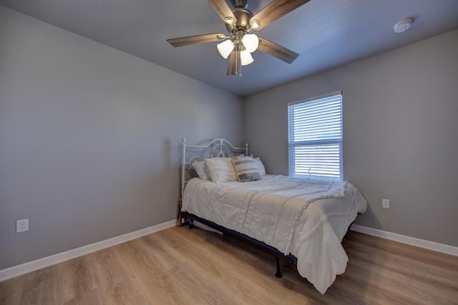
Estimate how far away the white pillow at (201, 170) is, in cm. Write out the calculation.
Opposite edges: (197, 161), (203, 179)
Real span ≈ 30.7 cm
Apparent span = sqrt((203 - 197)^2 + (179 - 161)^2) = 19 px
Focal length ≈ 180 px
Distance = focal length * real span / apparent span = 180 * 30.7 / 19 = 290.8 cm
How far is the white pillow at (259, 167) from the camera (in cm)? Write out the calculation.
Opposite edges: (256, 156), (264, 175)
Real span ≈ 37.4 cm
Apparent span = sqrt((264 - 256)^2 + (175 - 156)^2) = 21 px
Distance = focal length * real span / apparent span = 180 * 37.4 / 21 = 320.6 cm
